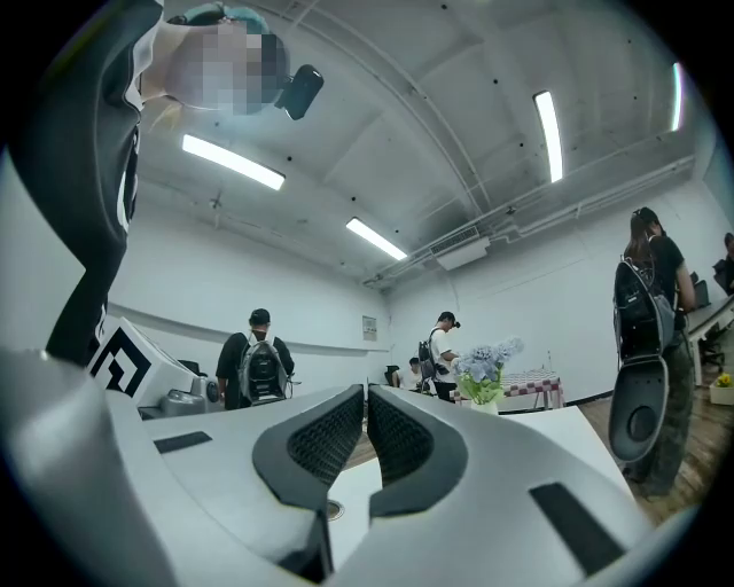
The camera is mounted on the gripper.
(1) How much extra distance from the camera does the spot at column 296, row 327 have compared with the spot at column 291, row 201?
Solution: 0.42 m
(2) Depth of the spot at column 482, row 330 from the viewer?
Solution: 2.81 m
(3) More than 5.8 m between the camera and the spot at column 307, row 300?
Solution: no
(4) Which one is more in the foreground, the spot at column 362, row 177 or the spot at column 318, row 147?
Solution: the spot at column 318, row 147
(5) In this image, is the spot at column 314, row 239 over 1 m away from the camera?
Solution: yes
(6) How far does the spot at column 307, row 300 sit from the spot at column 482, row 330?
Solution: 3.24 m
